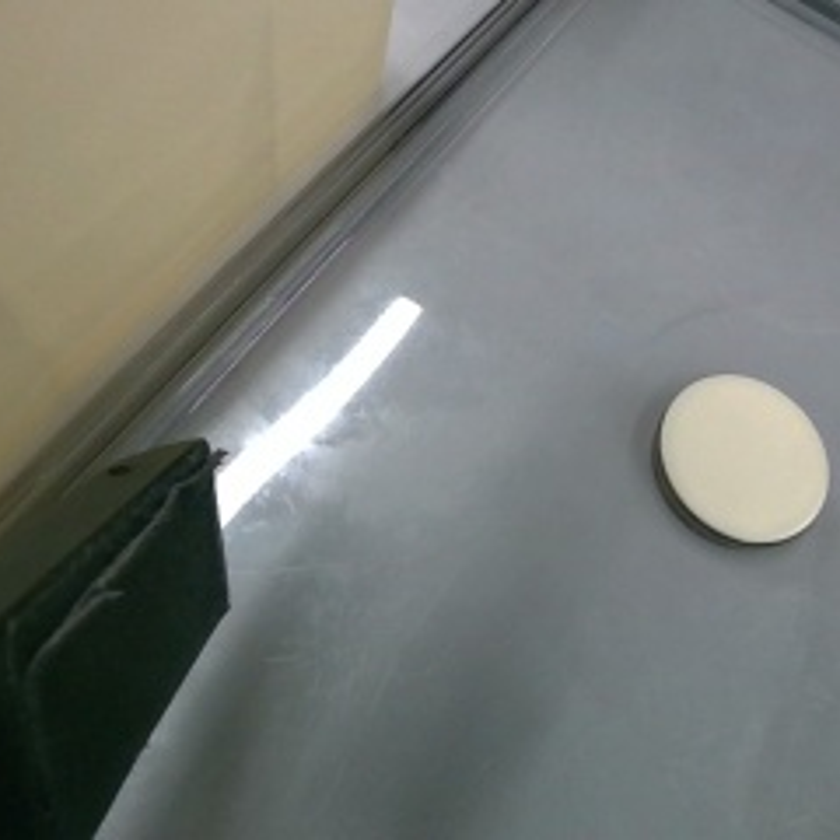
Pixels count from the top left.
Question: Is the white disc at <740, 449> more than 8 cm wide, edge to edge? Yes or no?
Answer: No.

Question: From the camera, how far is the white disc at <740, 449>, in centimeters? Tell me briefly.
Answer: Looking through the camera, the white disc at <740, 449> is about 15.0 cm away.

